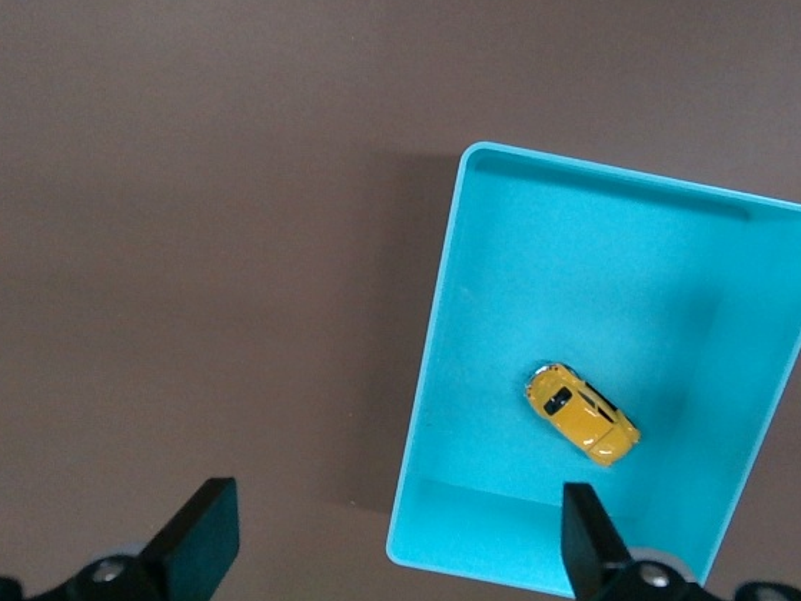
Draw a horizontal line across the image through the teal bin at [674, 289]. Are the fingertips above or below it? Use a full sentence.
In the image, the fingertips are below the teal bin at [674, 289].

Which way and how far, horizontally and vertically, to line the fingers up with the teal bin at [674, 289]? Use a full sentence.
Relative to where the gripper currently aims, the teal bin lies 20.7 cm to the right and 2.8 cm up.

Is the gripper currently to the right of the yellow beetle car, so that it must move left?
no

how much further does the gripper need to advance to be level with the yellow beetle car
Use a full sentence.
Looking down the gripper's axis, the fingertips are behind the yellow beetle car by 28.5 cm.

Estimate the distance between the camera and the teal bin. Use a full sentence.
Looking through the camera, the teal bin is about 45.7 cm away.

